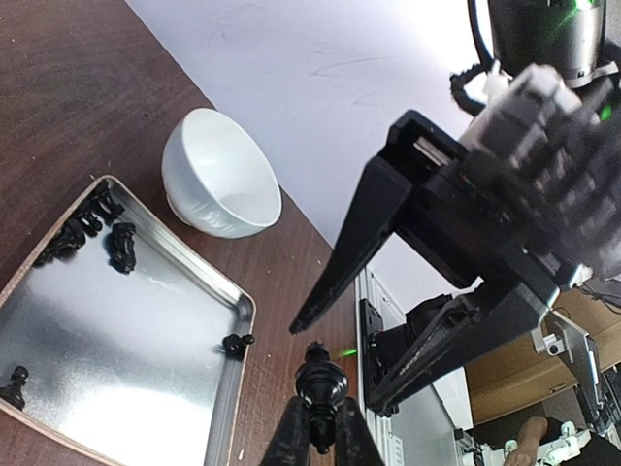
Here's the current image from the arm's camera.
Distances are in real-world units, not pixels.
The segment joining point [341, 212] and point [140, 63] has a length of 39 centimeters.
The segment joining point [88, 338] and point [297, 418] has a length of 15 centimeters.
The segment joining point [440, 354] and point [216, 170] has a length of 26 centimeters.
From where the picture was taken, point [290, 118] is about 46 centimeters away.
The z-distance from the camera to point [88, 338] is 15 centimeters.
Between point [216, 170] and point [440, 354], the lens is nearest to point [440, 354].
The distance from the camera to point [140, 63] comes out to 30 centimeters.
The image puts point [341, 212] at a depth of 56 centimeters.
